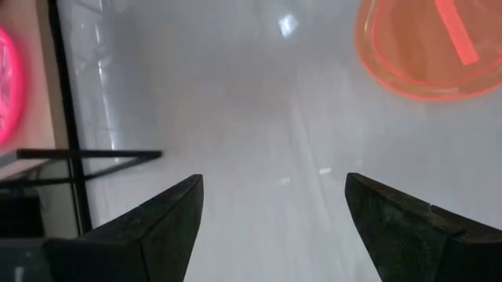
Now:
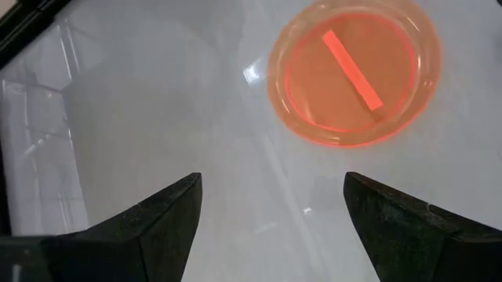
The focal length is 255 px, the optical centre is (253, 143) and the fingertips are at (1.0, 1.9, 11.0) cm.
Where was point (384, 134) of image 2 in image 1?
[474, 91]
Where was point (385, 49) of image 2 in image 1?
out of view
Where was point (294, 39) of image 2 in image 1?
out of view
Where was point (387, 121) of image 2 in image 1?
[479, 78]
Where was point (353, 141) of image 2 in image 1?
[437, 94]
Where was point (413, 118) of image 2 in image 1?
out of view
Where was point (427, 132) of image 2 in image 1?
out of view
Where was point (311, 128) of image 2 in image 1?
[393, 76]
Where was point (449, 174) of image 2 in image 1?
out of view
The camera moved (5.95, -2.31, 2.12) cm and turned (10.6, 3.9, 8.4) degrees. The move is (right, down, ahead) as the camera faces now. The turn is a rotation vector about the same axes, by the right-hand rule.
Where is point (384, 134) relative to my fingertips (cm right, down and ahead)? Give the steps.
In image 1: (474, 91)
Lens distortion: small
Without the rotation = (474, 91) rotated by (-10.6, -3.9, -8.4) degrees = (434, 112)
Parallax in x = 434 - 384 = 50 px
Pixels from centre = 434 - 253 = 181 px
Depth = (focal length · move right - pixels from centre · move ahead) / parallax = (255 · 5.95 - 181 · 2.12) / 50 = (1517.25 - 383.72) / 50 = 1133.53 / 50 = 22.7 cm
Right of the camera ≈ 11.8 cm
Down from the camera ≈ -0.8 cm
Offset = (right, down, depth) - fingertips = (11.8, -0.8, 22.7) - (1.0, 1.9, 11.0) = (10.8, -2.7, 11.7) cm
Between the fingers? no
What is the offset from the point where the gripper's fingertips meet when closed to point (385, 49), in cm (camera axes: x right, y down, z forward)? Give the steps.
In image 1: out of view, so can't triangulate
Estimated depth ≈ 23.8 cm
Right of the camera ≈ 12.5 cm
Down from the camera ≈ -8.9 cm
Offset = (right, down, depth) - fingertips = (12.5, -8.9, 23.8) - (1.0, 1.9, 11.0) = (11.5, -10.8, 12.8) cm
Between the fingers? no
